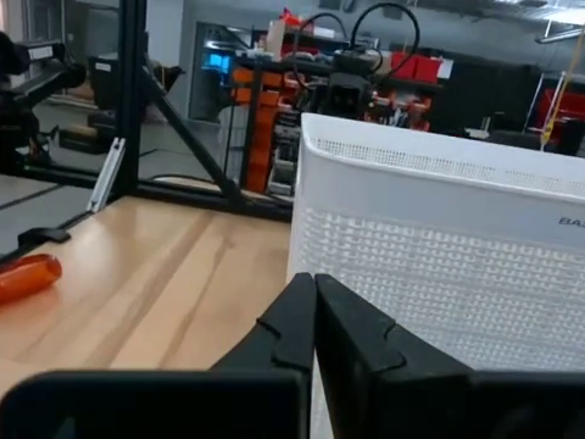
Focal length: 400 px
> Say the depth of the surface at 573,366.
Depth: 201 millimetres.
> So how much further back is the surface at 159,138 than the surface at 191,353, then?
About 4071 millimetres further away.
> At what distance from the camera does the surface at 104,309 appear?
Looks like 393 millimetres.
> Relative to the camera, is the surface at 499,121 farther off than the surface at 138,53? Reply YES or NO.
YES.
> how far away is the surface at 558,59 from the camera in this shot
Depth: 4141 millimetres.
